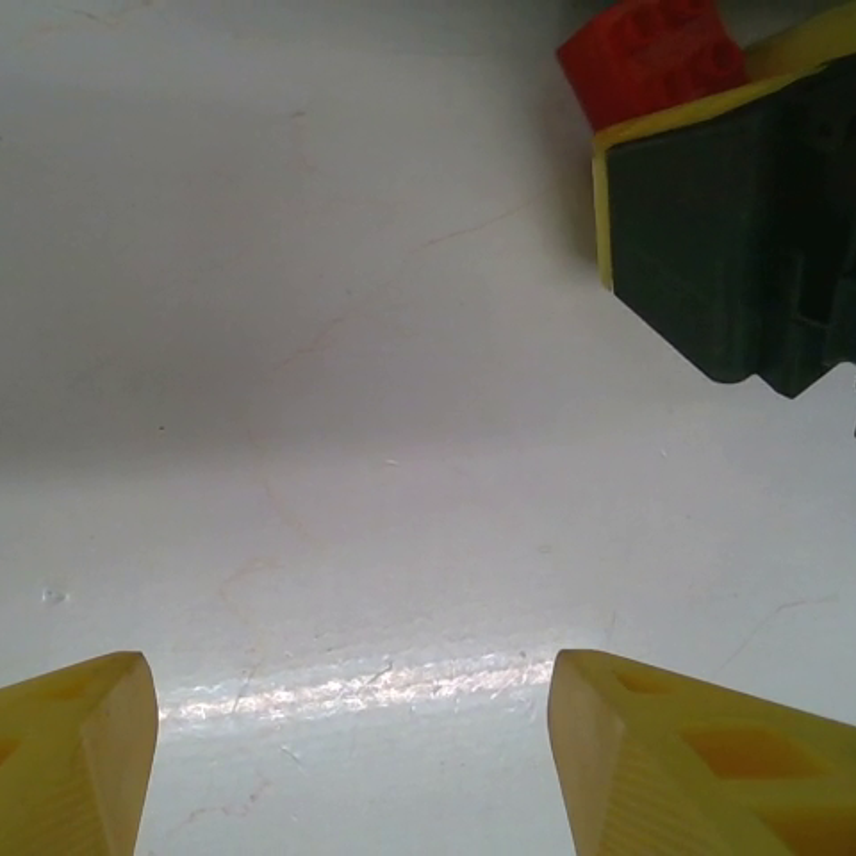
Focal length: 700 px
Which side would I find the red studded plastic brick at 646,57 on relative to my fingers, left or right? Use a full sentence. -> The side of the gripper that the red studded plastic brick at 646,57 is on is the right.
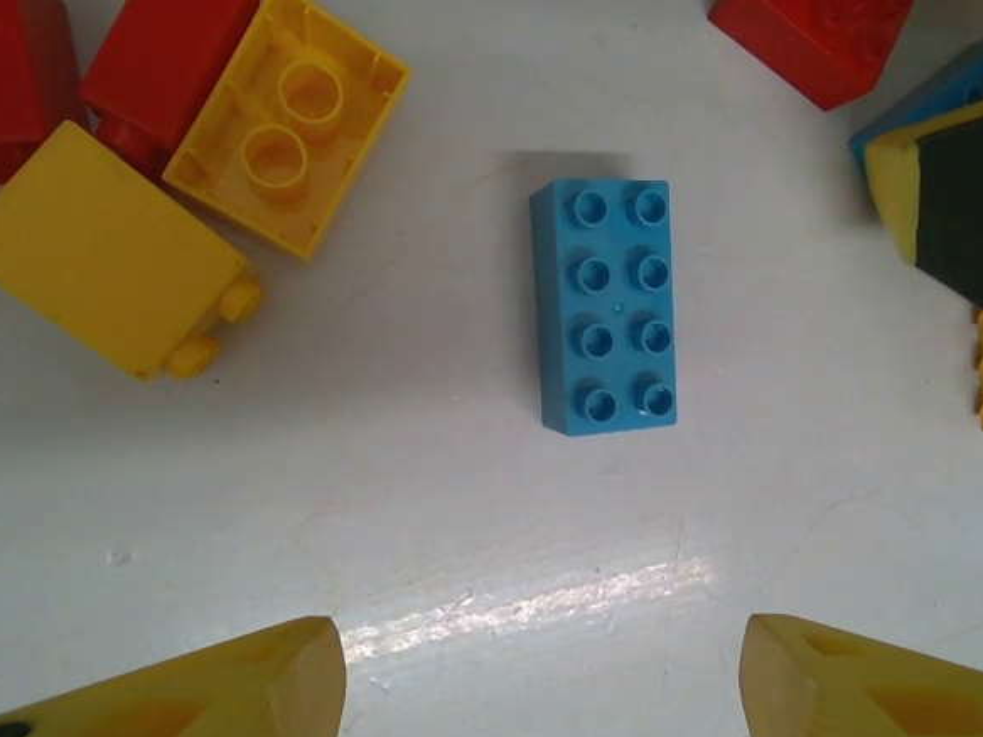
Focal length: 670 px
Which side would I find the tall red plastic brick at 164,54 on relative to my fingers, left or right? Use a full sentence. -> The side of the gripper that the tall red plastic brick at 164,54 is on is the left.
